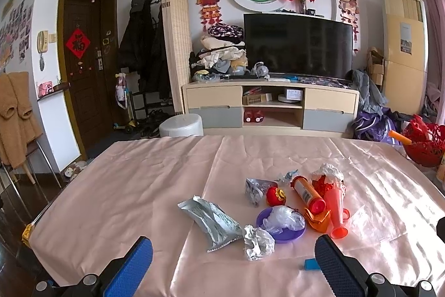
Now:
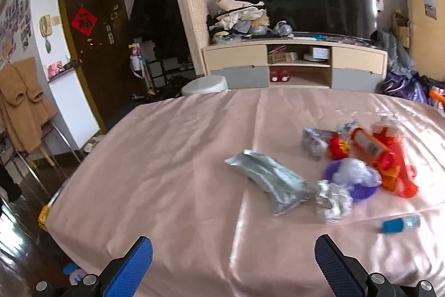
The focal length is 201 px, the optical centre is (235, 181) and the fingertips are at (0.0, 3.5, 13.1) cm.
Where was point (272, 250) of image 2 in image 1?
[204, 278]
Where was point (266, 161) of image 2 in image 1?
[208, 207]
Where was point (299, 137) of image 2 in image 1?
[244, 186]
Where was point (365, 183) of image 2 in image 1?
[291, 227]
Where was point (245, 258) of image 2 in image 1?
[182, 283]
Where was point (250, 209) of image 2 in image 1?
[191, 246]
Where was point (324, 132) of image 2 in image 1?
[264, 182]
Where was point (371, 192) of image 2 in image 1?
[299, 234]
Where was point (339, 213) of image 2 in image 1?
[260, 252]
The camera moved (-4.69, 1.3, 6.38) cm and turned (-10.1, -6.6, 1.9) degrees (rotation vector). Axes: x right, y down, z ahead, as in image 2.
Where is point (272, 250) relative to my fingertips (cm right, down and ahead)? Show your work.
Same point in image 1: (204, 278)
Lens distortion: too large to triangulate
Estimated depth ~ 19.4 cm
Right of the camera ~ 3.8 cm
Down from the camera ~ 7.1 cm
Offset = (right, down, depth) - fingertips = (3.8, 7.1, 19.4) - (0.0, 3.5, 13.1) = (3.8, 3.6, 6.3) cm
Is that point where the fingertips would close? no
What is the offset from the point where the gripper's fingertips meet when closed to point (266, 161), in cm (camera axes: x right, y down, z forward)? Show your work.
Same point in image 1: (208, 207)
Lens distortion: small
With the camera's turn undone = (208, 207) rotated by (10.1, 6.6, -1.9) degrees = (232, 172)
Shift in x = 232 - 266 = -34 px
Pixels from centre = 232 - 235 = -3 px
Depth = (focal length * move right - pixels from centre * move ahead) / shift = (201 * (-4.69) - (-3) * 6.38) / (-34) = (-942.69 - (-19.14)) / (-34) = -923.55 / (-34) = 27.2 cm
Right of the camera = (x - centre x) * depth / focal length = (266 - 235) * 27.2 / 201 = 4.2 cm
Down from the camera = (y - centre y) * depth / focal length = (161 - 181) * 27.2 / 201 = -2.7 cm
Offset = (right, down, depth) - fingertips = (4.2, -2.7, 27.2) - (0.0, 3.5, 13.1) = (4.2, -6.2, 14.1) cm
Is that point where the fingertips would close? no
